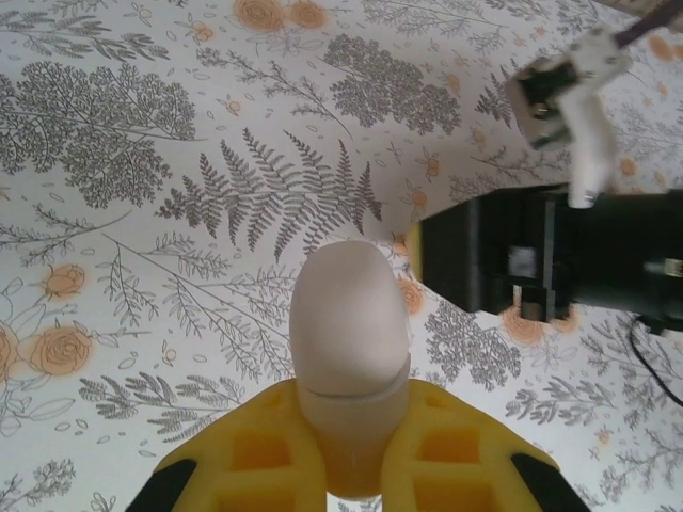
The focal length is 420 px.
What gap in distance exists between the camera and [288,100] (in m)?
0.320

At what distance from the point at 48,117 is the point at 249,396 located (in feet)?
0.710

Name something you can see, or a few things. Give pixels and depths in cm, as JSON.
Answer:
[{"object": "charging case", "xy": [347, 320], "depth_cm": 6.8}]

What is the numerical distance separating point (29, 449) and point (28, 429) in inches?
0.39

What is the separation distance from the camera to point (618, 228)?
18.2 cm

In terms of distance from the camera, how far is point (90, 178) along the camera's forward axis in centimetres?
25.9

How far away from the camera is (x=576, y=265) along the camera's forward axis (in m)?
0.194

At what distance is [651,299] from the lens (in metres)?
0.177

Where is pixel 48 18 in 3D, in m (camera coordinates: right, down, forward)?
(-0.201, -0.161, 0.279)

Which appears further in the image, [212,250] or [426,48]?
[426,48]

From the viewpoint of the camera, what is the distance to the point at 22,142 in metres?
0.252

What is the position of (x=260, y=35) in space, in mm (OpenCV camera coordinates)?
(-67, -176, 329)

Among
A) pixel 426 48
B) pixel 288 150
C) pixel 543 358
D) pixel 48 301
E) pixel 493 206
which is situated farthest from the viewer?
pixel 426 48

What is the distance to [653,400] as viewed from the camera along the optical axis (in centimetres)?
35.3

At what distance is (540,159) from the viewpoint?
15.38 inches

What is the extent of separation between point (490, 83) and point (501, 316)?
22.6 cm

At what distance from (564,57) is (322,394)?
192 mm

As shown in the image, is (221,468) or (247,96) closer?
(221,468)
